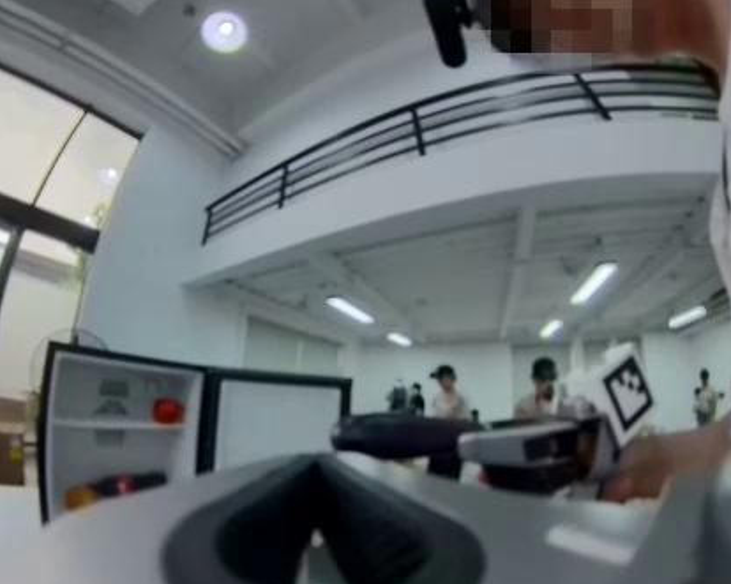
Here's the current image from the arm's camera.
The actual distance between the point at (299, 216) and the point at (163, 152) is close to 2.6 m.
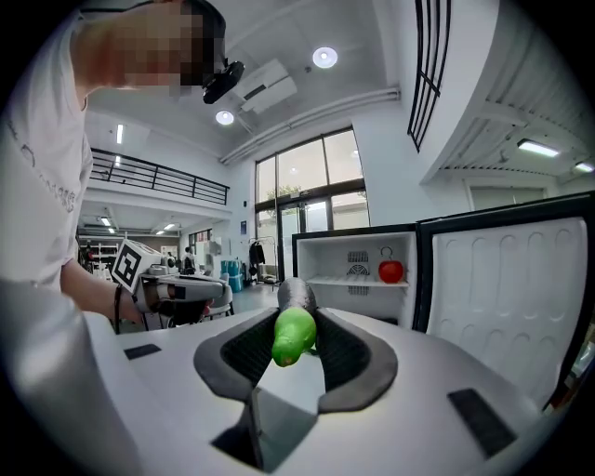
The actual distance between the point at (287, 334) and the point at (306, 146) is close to 4.7 m.
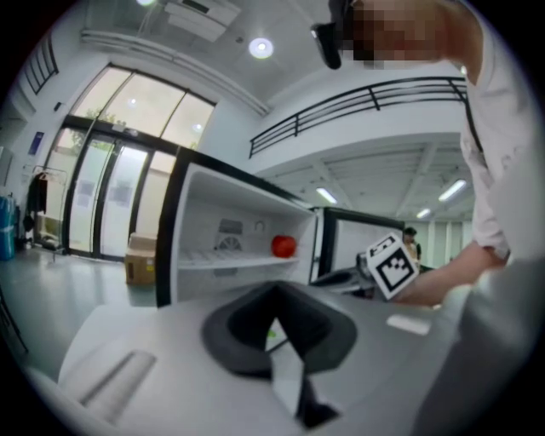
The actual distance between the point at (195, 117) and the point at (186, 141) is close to 0.7 m.
